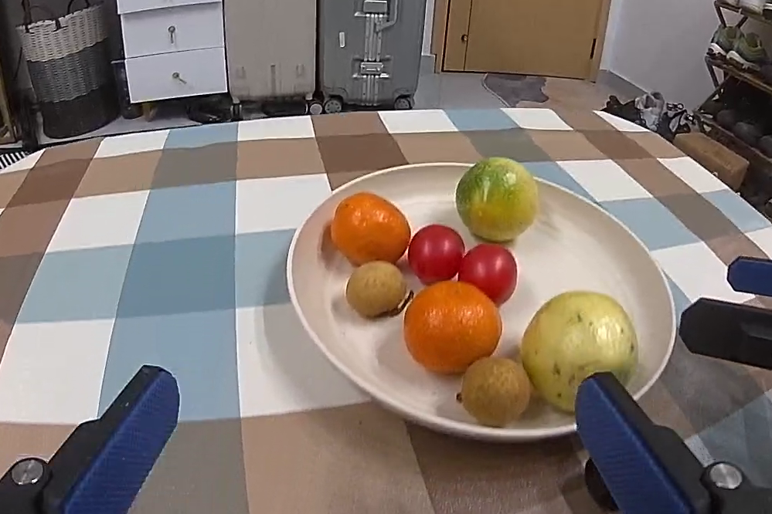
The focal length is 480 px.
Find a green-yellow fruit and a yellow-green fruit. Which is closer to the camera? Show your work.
Green-yellow fruit: pixel (497, 200), depth ≈ 29.0 cm
Yellow-green fruit: pixel (579, 341), depth ≈ 18.8 cm
Comparison: 18.8 < 29.0
Closer: yellow-green fruit
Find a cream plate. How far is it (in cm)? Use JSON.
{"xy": [613, 245], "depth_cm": 30.3}
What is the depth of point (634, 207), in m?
0.391
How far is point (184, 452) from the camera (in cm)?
19.3
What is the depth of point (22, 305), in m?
0.254
